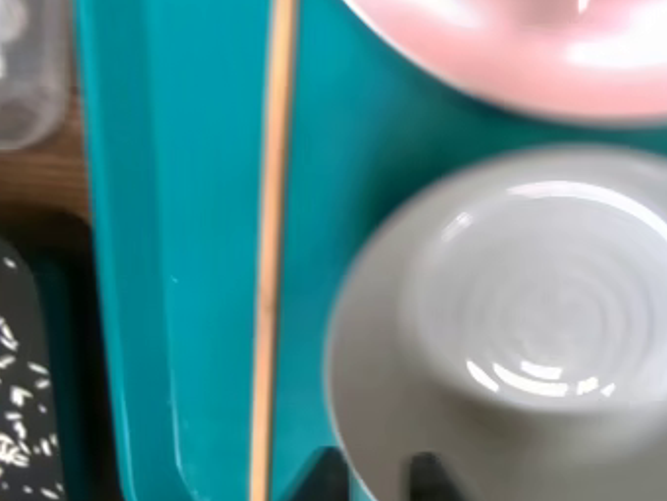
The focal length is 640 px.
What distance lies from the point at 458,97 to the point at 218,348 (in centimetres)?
11.9

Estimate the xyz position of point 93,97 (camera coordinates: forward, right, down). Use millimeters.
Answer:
(199, -72, -46)

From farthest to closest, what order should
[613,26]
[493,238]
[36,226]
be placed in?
[36,226] > [493,238] > [613,26]

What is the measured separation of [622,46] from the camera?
0.158 m

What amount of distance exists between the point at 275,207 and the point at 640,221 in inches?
4.29

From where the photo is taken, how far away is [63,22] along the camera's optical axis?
0.202 metres

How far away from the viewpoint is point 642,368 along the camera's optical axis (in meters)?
0.186

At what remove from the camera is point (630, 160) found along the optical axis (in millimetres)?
142

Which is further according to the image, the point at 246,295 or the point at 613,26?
the point at 246,295

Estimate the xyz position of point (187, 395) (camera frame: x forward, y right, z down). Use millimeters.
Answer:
(237, -53, 53)

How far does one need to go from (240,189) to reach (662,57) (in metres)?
0.128

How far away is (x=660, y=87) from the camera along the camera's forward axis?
0.153 m

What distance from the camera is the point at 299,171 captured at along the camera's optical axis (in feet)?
0.662

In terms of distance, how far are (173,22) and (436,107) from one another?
85 millimetres

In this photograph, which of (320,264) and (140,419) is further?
(140,419)

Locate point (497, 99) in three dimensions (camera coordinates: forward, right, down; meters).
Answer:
(0.160, 0.042, -0.038)

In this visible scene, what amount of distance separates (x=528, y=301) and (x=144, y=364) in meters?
0.133

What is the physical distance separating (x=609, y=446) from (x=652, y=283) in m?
0.055

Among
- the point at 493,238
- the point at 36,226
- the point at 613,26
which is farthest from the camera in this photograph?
the point at 36,226

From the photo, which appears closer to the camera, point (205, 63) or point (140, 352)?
point (205, 63)

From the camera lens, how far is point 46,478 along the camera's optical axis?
26.8 cm

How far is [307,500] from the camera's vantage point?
2.97 inches

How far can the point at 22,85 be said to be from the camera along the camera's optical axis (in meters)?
0.205
